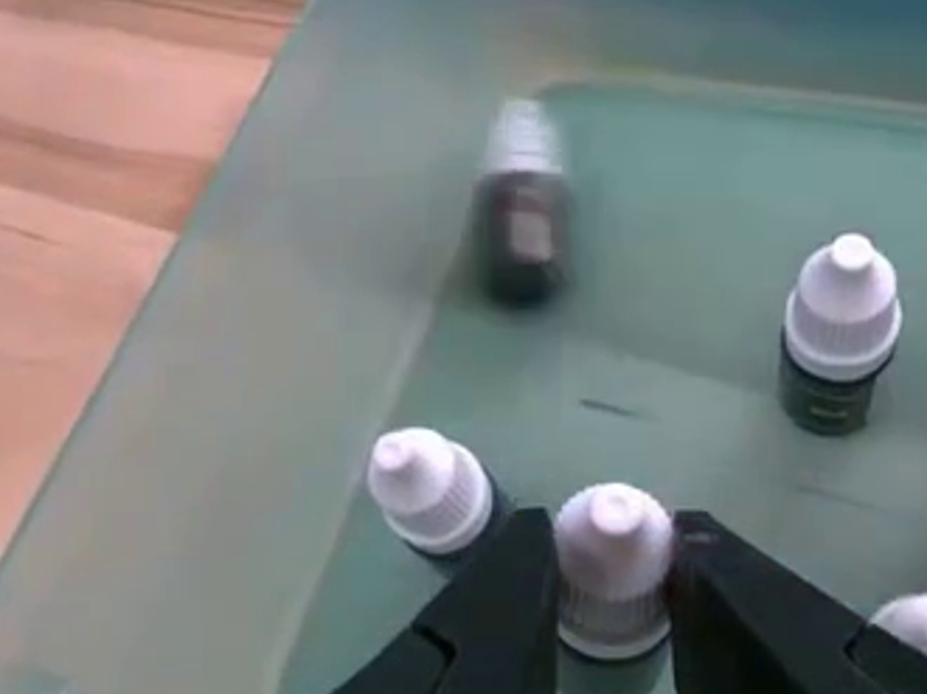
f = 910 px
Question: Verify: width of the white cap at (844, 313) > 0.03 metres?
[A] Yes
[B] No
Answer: B

